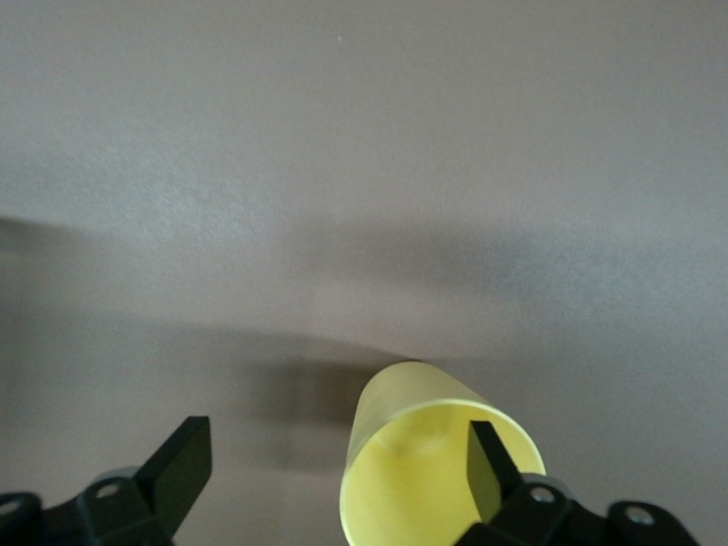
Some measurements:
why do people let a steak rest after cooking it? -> resting lets the juices settle back into the meat so fewer run out when you cut it.
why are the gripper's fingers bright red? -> they're black, not red
What is the depth value of the cup at (421, 456)? Report lengths in cm. Leave out the unit. -> 23.9
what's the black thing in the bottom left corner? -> a gripper finger
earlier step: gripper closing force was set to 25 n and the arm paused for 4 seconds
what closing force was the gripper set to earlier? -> the gripper's closing force was set to 25 n.
I'd like to know the distance between the surface at (149, 178) and the cup at (421, 456). Report lengths in cm. Leave out the unit. -> 20.3
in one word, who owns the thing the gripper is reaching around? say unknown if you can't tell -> unknown
